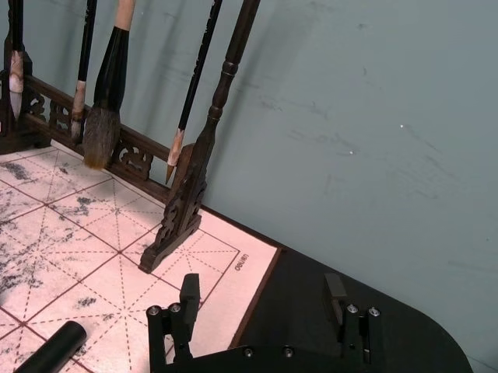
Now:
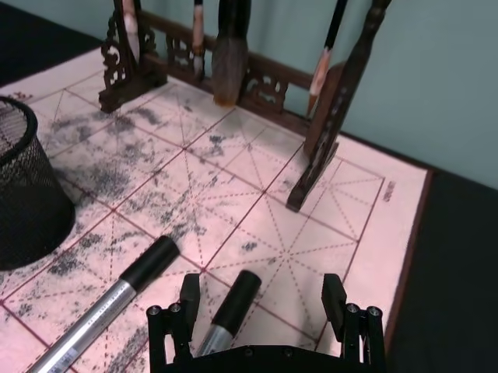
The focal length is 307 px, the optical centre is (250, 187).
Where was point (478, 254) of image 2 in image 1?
[307, 318]
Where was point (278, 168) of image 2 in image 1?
[140, 232]
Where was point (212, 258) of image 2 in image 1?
[39, 312]
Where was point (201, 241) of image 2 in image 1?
[31, 293]
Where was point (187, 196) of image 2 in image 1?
[32, 249]
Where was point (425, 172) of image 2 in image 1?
[275, 249]
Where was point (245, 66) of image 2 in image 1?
[116, 135]
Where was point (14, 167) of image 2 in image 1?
out of view
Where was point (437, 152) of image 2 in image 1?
[287, 234]
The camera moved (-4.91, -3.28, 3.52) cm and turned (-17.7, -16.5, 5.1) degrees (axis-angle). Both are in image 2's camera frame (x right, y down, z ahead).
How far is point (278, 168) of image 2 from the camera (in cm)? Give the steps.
Match in image 1: (140, 232)
Lens distortion: small
Without the rotation = (140, 232) rotated by (17.7, 16.5, -5.1) degrees = (233, 141)
Parallax in x = 233 - 278 = -45 px
Pixels from centre = 233 - 250 = -17 px
Depth = (focal length * move right - pixels from centre * move ahead) / parallax = (307 * (-4.91) - (-17) * 3.52) / (-45) = (-1507.37 - (-59.84)) / (-45) = -1447.53 / (-45) = 32.2 cm
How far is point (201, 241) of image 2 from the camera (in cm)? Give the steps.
Match in image 1: (31, 293)
Lens distortion: small
Without the rotation = (31, 293) rotated by (17.7, 16.5, -5.1) degrees = (157, 199)
Parallax in x = 157 - 201 = -44 px
Pixels from centre = 157 - 250 = -93 px
Depth = (focal length * move right - pixels from centre * move ahead) / parallax = (307 * (-4.91) - (-93) * 3.52) / (-44) = (-1507.37 - (-327.36)) / (-44) = -1180.01 / (-44) = 26.8 cm
